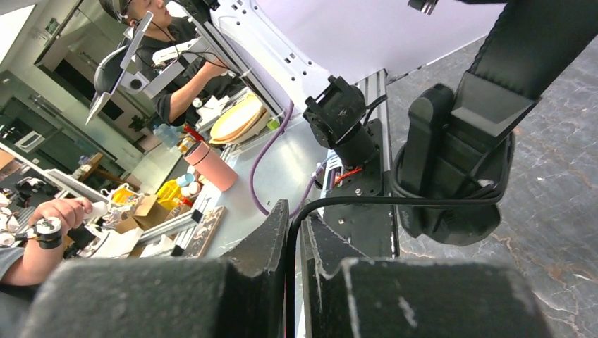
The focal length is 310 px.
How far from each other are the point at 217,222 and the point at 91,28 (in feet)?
17.079

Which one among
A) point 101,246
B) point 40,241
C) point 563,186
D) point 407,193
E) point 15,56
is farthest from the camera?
point 15,56

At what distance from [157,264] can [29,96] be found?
5755 mm

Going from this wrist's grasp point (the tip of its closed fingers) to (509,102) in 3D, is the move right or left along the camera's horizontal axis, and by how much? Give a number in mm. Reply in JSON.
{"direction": "right", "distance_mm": 90}

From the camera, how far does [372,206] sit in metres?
0.442

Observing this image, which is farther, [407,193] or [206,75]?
[206,75]

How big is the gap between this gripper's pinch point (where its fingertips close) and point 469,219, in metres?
0.109

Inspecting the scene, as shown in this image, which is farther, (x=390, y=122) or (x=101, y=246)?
(x=101, y=246)

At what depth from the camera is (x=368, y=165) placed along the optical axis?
493 mm

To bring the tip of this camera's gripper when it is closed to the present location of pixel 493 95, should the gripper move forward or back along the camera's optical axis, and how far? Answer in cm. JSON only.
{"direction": "back", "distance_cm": 2.0}

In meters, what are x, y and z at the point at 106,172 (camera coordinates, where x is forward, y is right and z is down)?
(4.712, -2.968, 0.033)

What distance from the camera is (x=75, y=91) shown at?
4578 mm

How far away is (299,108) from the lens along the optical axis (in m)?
0.458

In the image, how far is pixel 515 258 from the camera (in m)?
0.285

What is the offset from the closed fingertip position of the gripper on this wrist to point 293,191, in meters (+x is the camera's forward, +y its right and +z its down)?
(0.448, -0.006, 0.026)

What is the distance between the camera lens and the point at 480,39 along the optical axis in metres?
0.570

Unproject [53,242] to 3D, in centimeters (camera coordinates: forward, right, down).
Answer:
(63.8, -51.6, 15.3)

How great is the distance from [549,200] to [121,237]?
3.146 ft

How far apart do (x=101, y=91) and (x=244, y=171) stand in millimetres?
378

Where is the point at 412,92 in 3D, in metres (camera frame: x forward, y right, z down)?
(0.589, 0.222, -0.150)

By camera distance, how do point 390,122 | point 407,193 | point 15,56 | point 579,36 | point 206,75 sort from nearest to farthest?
point 579,36, point 407,193, point 390,122, point 206,75, point 15,56

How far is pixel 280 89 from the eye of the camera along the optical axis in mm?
816

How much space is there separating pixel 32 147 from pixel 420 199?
18.059ft

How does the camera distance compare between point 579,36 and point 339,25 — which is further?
point 339,25

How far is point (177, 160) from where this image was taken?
4578 millimetres

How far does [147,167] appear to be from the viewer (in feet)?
16.078

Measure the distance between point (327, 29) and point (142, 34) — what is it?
0.389 m
